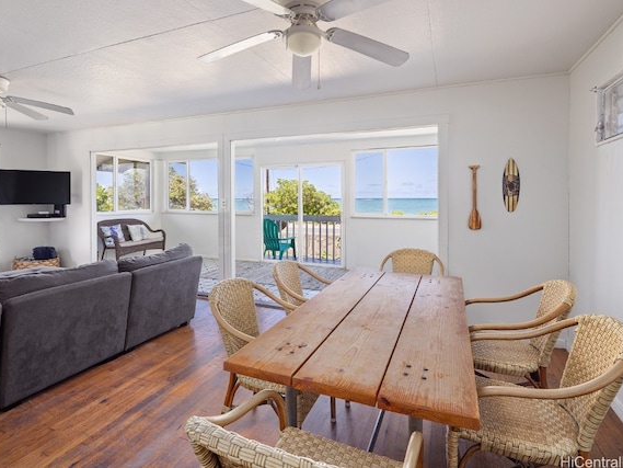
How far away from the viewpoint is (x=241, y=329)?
6.39ft

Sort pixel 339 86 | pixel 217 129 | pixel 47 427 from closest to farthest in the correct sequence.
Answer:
pixel 47 427
pixel 339 86
pixel 217 129

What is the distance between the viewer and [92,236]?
541 cm

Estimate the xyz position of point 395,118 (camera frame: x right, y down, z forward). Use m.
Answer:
(0.85, -1.17, 3.67)

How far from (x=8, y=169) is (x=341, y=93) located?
5092 millimetres

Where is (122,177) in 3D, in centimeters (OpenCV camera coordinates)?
(-378, -114, 700)

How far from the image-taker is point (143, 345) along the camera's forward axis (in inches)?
125

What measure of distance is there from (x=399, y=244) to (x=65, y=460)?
5.36m

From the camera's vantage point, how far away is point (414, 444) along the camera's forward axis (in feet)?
3.19

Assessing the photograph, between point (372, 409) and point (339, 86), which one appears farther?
point (339, 86)

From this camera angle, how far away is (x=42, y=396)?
7.58ft

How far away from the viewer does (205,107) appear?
13.7ft

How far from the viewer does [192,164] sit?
25.1 ft

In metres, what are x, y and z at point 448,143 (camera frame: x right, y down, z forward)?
(1.31, -0.87, 3.47)

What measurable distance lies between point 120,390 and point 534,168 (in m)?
3.78

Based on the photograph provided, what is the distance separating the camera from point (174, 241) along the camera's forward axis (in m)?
7.86

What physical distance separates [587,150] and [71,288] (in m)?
3.87

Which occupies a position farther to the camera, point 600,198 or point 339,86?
point 339,86

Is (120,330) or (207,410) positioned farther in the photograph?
(120,330)

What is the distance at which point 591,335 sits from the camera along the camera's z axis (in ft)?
4.70

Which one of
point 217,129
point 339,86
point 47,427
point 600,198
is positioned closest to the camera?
point 47,427

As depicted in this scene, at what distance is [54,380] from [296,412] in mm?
1954

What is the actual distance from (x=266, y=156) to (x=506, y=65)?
4775 mm
